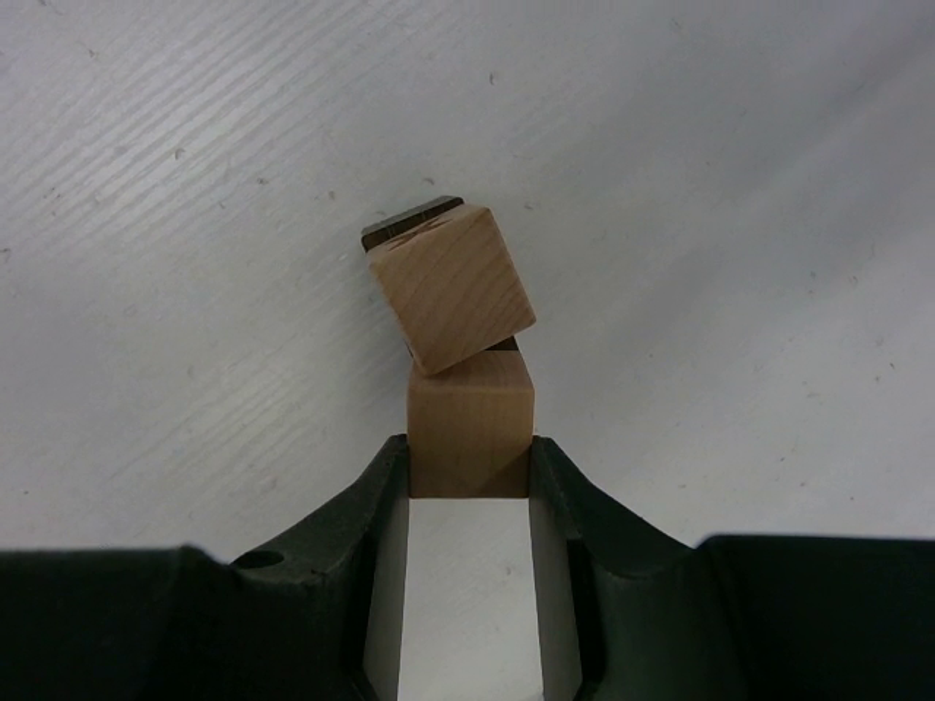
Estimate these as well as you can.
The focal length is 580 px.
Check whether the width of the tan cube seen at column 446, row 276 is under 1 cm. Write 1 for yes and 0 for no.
0
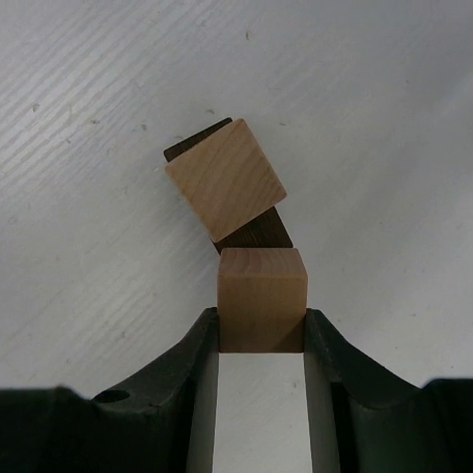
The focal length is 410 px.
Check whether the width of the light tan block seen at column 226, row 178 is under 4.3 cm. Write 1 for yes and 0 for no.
1
